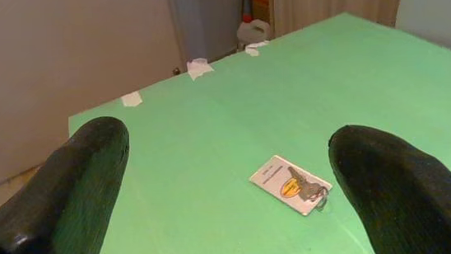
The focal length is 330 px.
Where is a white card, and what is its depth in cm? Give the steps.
Location: (295, 186)
Edge pixels: (263, 165), (319, 201)
Apparent size = sqrt((319 - 263)**2 + (201 - 165)**2) = 67 px
Actual size ~ 7.7 cm
Distance = focal length * actual size / apparent size = 330 * 7.7 / 67 = 37.9 cm
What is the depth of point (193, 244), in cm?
33.9
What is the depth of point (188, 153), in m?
0.448
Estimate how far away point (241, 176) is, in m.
0.398
